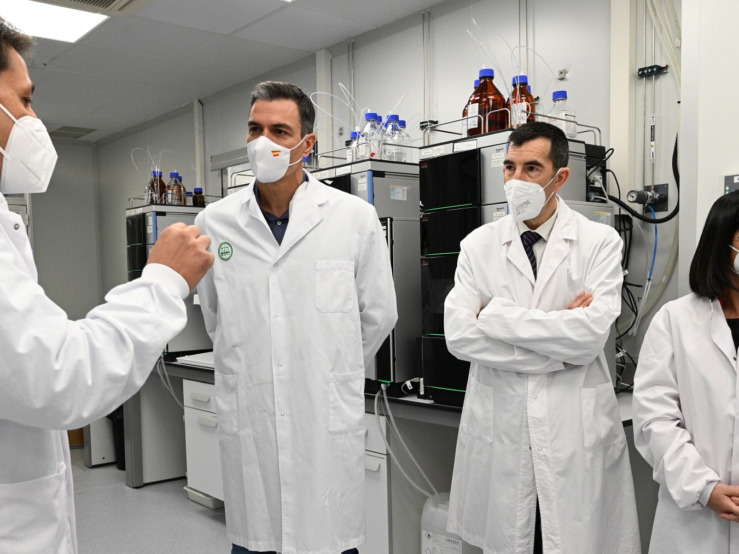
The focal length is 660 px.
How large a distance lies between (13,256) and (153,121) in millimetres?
5358

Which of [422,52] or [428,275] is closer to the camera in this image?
[428,275]

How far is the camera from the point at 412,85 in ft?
11.9

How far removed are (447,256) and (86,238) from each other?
5.54 metres

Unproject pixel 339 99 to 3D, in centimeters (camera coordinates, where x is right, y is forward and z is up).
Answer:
(-18, 411, 110)

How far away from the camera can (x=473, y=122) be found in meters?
2.40

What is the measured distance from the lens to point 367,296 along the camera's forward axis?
1809 mm

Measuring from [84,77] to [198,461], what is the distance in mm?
2739

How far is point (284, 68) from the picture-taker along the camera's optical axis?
14.7 ft

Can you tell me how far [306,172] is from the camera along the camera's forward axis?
1.87m

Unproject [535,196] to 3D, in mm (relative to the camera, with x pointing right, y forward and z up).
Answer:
(474, 1914, 230)

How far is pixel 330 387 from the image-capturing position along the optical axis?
163cm

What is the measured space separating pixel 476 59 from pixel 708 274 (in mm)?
1935

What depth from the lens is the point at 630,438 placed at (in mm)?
2215

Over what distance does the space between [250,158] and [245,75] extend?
3.15m

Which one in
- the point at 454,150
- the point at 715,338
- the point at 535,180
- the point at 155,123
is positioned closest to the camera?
the point at 715,338

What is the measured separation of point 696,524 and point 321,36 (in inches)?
127

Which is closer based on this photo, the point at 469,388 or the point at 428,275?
the point at 469,388

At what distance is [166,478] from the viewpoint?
4255 mm

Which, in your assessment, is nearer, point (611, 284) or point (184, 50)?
point (611, 284)

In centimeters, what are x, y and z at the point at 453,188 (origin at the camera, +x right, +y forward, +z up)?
(29, 226, 30)

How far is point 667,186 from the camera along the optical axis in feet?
8.50

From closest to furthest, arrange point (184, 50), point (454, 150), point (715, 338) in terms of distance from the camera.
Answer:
point (715, 338) → point (454, 150) → point (184, 50)
